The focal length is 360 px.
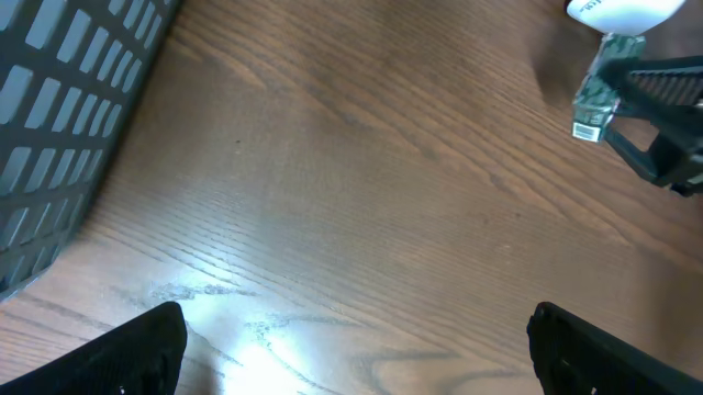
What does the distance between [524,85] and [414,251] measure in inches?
8.34

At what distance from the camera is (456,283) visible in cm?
37.6

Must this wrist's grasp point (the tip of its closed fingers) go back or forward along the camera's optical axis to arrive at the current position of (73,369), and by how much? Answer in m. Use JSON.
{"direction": "back", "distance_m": 0.031}

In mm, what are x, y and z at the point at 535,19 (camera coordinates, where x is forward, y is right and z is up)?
(374, 192, 190)

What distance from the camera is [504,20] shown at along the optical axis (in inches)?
14.48

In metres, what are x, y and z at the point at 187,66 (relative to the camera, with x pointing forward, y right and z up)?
(0.317, -0.149, 0.118)

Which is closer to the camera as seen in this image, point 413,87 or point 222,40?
point 222,40

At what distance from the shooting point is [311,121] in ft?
1.113

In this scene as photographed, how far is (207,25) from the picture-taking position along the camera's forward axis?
0.318m

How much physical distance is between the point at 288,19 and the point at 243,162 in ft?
0.460

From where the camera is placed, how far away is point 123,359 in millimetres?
75

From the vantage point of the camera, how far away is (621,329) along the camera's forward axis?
417 mm

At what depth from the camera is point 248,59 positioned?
1.069 feet

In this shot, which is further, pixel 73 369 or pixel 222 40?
pixel 222 40

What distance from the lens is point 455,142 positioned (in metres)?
0.366

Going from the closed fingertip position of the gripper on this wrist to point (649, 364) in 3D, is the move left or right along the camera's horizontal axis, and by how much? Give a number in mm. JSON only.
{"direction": "right", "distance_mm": 53}

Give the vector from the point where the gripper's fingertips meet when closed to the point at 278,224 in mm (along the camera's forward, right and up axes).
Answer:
(245, -71, 9)

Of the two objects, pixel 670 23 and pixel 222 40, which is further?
pixel 670 23

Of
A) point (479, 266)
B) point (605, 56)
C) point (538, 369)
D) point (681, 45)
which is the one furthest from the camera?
point (681, 45)

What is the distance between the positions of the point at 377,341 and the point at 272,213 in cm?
16.9

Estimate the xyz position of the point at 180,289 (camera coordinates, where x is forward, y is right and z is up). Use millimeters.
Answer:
(328, -160, -84)

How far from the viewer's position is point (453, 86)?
1.188 feet

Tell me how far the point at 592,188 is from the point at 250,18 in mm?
401

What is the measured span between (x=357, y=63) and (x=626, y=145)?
24.4 centimetres

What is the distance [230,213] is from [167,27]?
0.567ft

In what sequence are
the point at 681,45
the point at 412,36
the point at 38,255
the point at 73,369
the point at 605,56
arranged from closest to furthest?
the point at 73,369
the point at 38,255
the point at 605,56
the point at 412,36
the point at 681,45

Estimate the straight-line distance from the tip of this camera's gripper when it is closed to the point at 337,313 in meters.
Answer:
0.273
